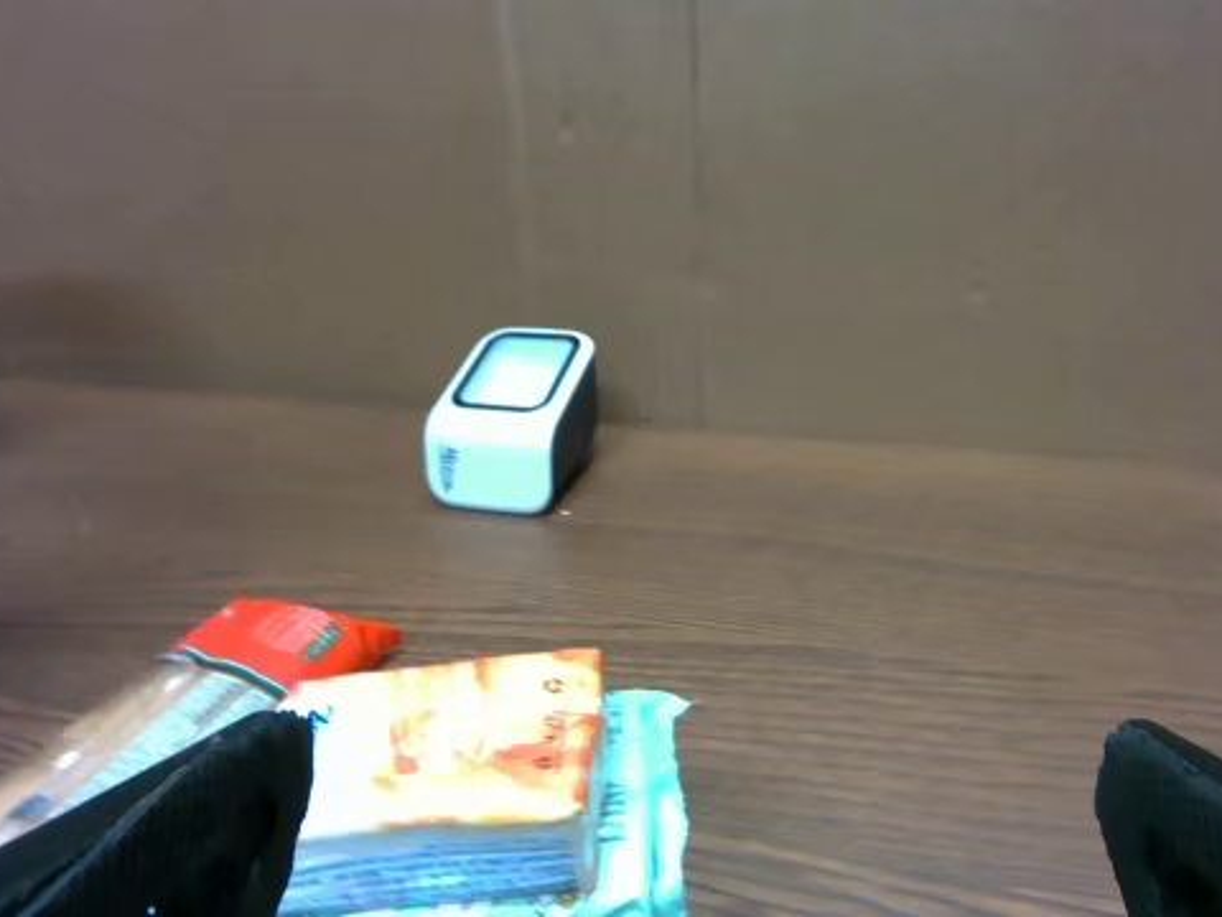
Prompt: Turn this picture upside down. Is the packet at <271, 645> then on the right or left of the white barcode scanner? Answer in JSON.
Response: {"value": "right"}

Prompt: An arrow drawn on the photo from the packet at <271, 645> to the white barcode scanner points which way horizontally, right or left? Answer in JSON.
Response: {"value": "right"}

